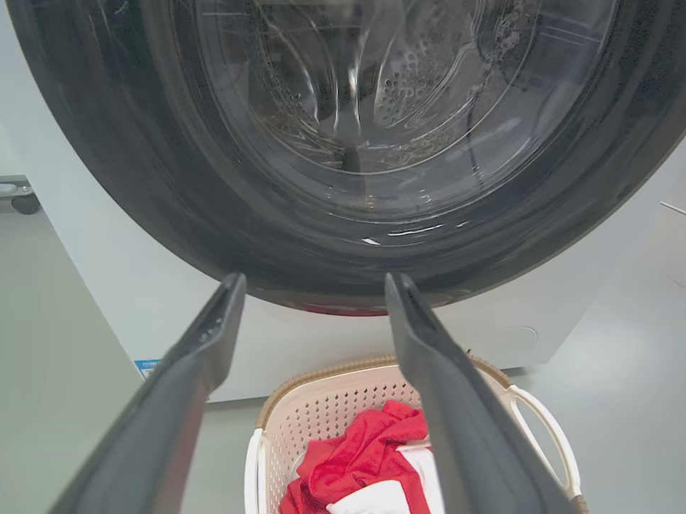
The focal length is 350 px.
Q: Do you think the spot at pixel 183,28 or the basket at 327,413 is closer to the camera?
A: the spot at pixel 183,28
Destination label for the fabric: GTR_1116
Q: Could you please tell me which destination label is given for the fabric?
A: The destination label for the fabric is GTR_1116.
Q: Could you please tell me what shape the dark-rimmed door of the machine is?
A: Round, like a circle.
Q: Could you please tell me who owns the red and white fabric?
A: Sorry, the photo can't tell me that.
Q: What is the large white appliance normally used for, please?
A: Washing clothes.
